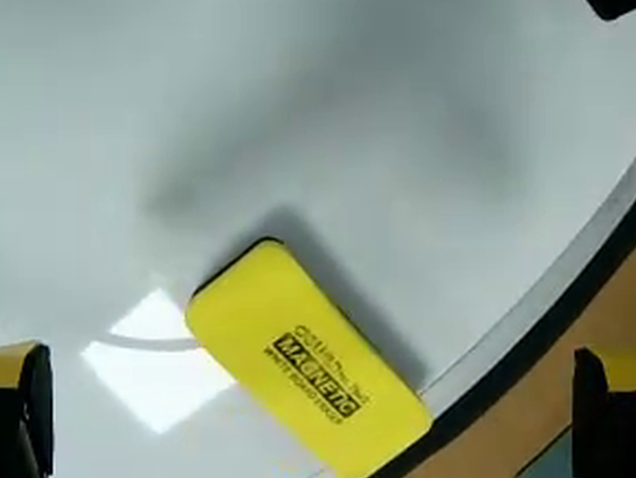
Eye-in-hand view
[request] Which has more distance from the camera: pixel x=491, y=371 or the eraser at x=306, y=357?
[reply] pixel x=491, y=371
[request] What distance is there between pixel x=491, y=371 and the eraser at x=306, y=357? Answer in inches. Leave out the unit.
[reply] 4.1
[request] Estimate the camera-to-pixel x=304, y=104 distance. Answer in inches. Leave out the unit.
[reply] 7.5
